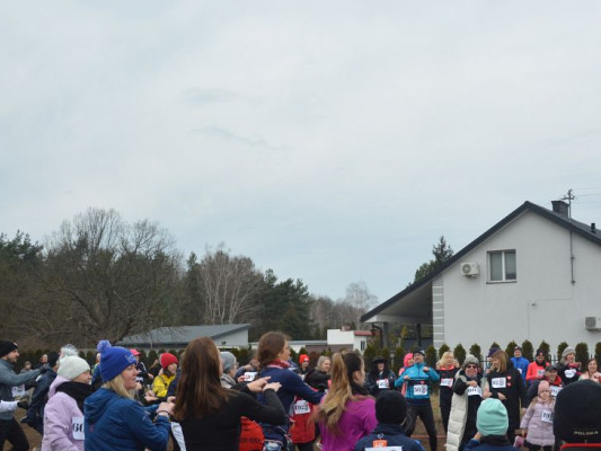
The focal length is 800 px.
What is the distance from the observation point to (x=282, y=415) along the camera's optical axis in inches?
209

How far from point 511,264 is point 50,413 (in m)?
27.0

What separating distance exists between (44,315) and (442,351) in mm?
23264

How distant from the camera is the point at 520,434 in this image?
213 inches

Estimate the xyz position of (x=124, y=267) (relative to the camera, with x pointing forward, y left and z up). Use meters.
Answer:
(46.18, 9.82, -2.44)

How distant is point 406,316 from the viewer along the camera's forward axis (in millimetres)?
37255

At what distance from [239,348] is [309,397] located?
1394 inches

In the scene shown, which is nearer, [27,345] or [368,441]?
[368,441]

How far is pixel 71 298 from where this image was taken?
1781 inches

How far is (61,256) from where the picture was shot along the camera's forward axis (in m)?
46.3

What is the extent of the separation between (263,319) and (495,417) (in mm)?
73980

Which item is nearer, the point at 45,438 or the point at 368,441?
the point at 368,441

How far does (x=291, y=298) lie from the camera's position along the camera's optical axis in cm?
8004

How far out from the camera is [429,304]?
121ft

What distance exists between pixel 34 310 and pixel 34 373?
110 ft

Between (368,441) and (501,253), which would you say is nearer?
(368,441)

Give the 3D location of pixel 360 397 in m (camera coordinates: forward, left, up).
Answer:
(6.20, -0.47, -1.35)

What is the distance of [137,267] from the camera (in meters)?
46.4

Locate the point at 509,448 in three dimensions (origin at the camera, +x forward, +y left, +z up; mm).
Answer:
(5242, -1406, -1504)

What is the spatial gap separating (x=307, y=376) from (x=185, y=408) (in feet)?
14.1

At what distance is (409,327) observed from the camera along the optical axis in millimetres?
41365

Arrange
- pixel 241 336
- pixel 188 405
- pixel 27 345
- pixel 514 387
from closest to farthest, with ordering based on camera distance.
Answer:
pixel 188 405, pixel 514 387, pixel 27 345, pixel 241 336

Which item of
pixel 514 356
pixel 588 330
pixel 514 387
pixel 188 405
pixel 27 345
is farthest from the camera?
pixel 27 345
